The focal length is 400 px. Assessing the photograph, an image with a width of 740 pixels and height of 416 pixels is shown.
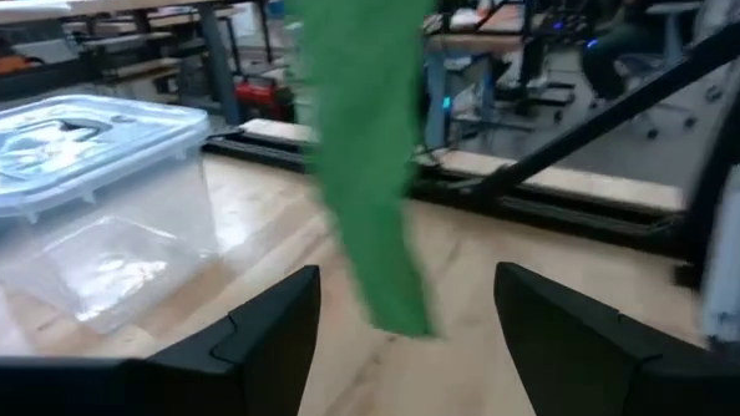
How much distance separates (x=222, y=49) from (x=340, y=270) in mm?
2091

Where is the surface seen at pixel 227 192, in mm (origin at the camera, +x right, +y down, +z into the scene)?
(-212, -23, 597)

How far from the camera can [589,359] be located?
0.220 ft

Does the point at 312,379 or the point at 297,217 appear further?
the point at 297,217

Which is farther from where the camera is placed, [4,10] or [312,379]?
[4,10]

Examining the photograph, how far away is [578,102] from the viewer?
292.2 cm

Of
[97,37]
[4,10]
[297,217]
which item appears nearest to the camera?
[297,217]

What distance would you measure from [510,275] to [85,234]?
36.5 cm

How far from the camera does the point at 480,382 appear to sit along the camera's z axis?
1.001ft

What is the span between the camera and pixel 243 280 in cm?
42.0

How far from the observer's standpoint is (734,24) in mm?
324

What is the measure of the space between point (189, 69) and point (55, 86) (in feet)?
2.331

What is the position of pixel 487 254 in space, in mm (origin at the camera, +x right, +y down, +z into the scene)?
(128, 51, 442)

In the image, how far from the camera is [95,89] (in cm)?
216.4

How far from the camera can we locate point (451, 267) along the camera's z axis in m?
0.427

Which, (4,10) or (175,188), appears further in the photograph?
(4,10)

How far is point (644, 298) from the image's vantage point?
14.75 inches

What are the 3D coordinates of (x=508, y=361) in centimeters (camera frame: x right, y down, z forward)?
(11.1, 12.3, 32.1)

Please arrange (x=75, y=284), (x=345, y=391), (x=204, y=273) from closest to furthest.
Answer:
(x=345, y=391), (x=75, y=284), (x=204, y=273)

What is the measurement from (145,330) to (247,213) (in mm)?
211

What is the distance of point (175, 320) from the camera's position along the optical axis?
37.3 centimetres

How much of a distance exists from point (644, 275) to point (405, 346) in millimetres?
256

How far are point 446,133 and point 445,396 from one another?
208.0 cm
